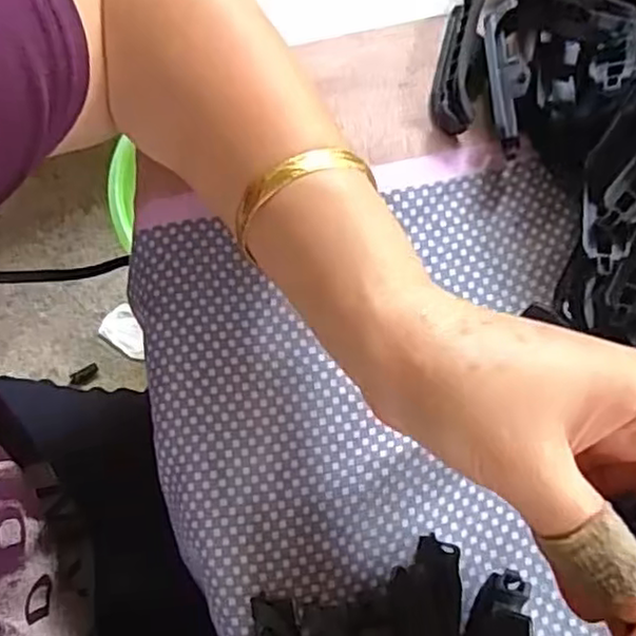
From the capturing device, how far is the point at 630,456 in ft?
0.670

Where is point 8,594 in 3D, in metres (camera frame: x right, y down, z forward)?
(-0.135, 0.121, 0.281)

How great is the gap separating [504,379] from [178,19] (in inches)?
7.01

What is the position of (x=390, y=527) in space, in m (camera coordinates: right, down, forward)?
(0.030, 0.086, 0.276)

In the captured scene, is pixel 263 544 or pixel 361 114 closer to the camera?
pixel 263 544

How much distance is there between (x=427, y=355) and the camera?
197 millimetres

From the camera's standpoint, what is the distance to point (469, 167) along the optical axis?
0.330 m

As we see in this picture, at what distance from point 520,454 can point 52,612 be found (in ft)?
0.820

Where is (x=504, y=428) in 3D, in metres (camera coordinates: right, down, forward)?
(0.051, 0.031, 0.190)

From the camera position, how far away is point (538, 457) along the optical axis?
0.190 metres

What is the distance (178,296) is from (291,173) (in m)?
0.092

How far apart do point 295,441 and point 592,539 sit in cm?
12.8

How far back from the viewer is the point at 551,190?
33.1 centimetres

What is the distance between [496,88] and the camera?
1.081 feet

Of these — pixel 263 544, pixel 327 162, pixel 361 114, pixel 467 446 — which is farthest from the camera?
pixel 361 114

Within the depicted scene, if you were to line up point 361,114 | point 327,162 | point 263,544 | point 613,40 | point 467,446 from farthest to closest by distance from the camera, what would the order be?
point 361,114 > point 613,40 > point 263,544 > point 327,162 > point 467,446

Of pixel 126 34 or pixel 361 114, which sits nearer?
pixel 126 34

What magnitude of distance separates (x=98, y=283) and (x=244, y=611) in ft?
3.167

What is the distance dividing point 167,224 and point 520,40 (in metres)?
0.190

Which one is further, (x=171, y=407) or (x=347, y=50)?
(x=347, y=50)

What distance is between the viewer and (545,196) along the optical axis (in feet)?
1.083

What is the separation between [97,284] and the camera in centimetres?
114.6

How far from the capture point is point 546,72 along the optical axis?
325 millimetres
